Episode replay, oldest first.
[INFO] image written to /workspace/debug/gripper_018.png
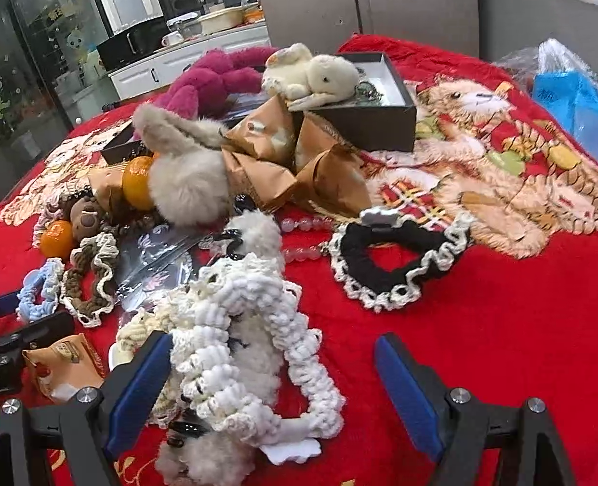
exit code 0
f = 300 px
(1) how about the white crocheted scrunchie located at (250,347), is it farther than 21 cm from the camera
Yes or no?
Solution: No.
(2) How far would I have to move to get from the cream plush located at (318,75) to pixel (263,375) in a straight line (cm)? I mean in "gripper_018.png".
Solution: 27.7 cm.
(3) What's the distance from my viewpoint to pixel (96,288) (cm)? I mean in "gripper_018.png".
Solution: 14.8 cm.
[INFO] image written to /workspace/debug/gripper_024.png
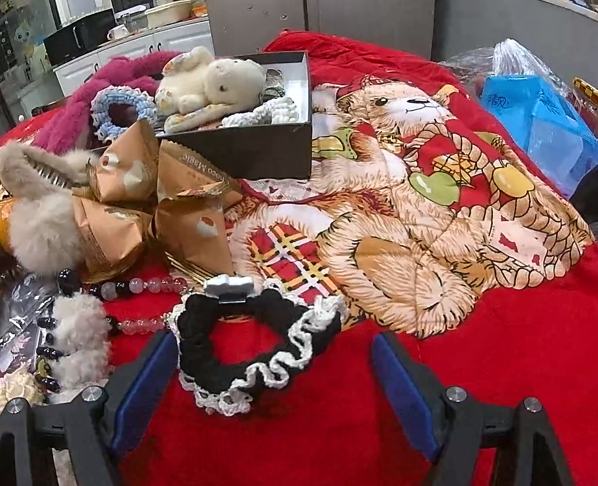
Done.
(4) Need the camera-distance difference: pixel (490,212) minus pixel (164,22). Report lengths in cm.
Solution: -108.7 cm.
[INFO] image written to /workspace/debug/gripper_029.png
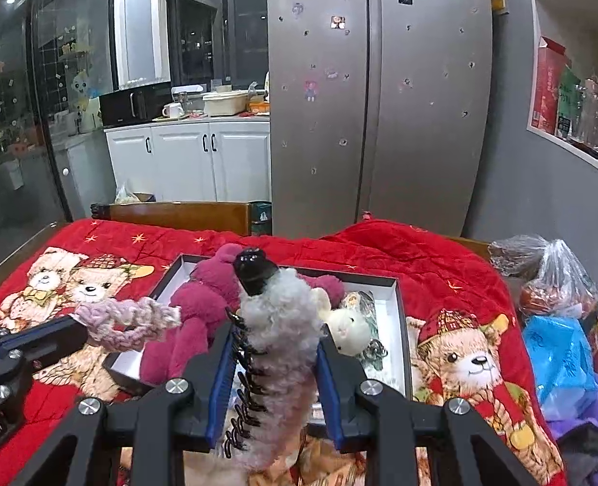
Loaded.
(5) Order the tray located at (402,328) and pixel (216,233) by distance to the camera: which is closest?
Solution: The tray located at (402,328).
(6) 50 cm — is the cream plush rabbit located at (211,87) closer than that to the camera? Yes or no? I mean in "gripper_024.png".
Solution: Yes.
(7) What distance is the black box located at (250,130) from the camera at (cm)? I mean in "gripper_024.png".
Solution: 16.6 cm.
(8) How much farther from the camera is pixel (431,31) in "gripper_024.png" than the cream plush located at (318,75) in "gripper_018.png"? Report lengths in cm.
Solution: 61.1 cm.
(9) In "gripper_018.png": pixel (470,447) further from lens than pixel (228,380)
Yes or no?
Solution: No.
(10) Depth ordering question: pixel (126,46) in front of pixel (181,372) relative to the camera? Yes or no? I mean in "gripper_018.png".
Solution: No.
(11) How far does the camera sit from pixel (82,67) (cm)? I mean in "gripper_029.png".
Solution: 142.9 cm.
